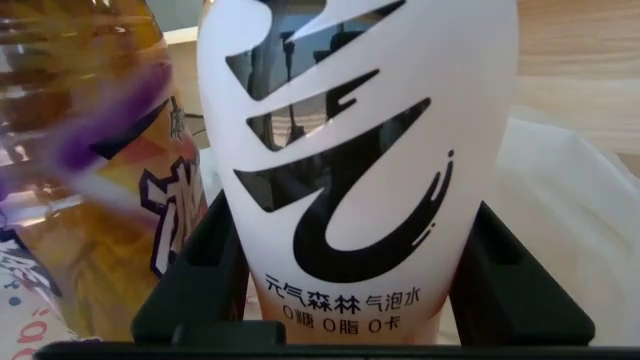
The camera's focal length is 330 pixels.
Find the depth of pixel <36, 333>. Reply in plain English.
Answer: About 13.3 cm.
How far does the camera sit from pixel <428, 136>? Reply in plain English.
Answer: Roughly 5.9 cm.
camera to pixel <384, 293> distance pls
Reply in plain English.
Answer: 7.4 cm from the camera.
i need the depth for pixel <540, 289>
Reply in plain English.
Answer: Close to 7.0 cm.
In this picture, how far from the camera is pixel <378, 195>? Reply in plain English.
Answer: I'd estimate 6.2 cm.
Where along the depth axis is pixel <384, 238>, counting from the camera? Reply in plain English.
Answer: I'd say 6.7 cm.
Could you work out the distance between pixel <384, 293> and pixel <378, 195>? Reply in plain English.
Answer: It's about 2.6 cm.
